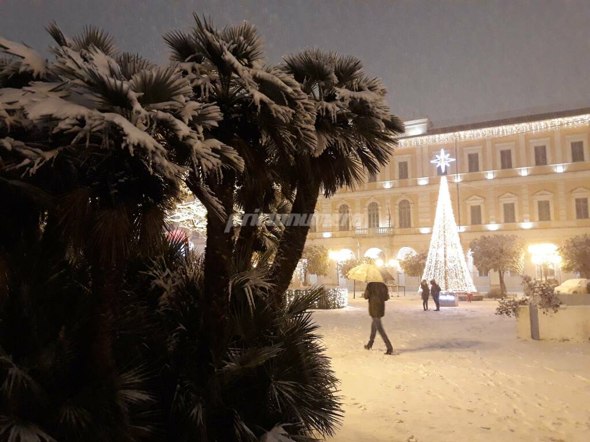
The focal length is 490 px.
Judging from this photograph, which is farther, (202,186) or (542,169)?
(542,169)

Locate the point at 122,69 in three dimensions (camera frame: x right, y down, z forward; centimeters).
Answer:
(-113, -99, 319)

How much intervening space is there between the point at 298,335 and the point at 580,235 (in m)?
34.9

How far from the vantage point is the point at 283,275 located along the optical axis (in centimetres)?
464

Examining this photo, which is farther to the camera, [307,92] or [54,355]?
[307,92]

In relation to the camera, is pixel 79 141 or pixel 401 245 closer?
pixel 79 141

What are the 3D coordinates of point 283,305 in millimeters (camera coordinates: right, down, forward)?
(-112, 806, 4621)

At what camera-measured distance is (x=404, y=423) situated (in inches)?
190

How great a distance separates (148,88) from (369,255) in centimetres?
3901

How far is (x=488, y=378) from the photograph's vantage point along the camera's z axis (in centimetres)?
684

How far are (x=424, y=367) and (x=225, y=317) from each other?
4.95 metres

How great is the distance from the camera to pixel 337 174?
5.14 meters

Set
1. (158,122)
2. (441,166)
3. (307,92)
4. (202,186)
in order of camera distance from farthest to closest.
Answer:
(441,166), (307,92), (202,186), (158,122)

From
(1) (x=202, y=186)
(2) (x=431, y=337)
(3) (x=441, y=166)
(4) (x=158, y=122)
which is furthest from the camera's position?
(3) (x=441, y=166)

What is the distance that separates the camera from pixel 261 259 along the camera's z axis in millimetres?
4879

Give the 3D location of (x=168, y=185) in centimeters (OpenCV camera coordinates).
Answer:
(-88, -25, 338)

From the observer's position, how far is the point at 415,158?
39562 millimetres

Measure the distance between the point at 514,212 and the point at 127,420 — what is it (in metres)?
37.5

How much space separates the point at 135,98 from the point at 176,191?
0.74m

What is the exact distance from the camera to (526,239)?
35.3m

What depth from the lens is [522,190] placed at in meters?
36.1

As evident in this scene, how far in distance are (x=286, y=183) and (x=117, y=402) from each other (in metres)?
2.68

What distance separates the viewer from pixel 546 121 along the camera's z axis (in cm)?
3459
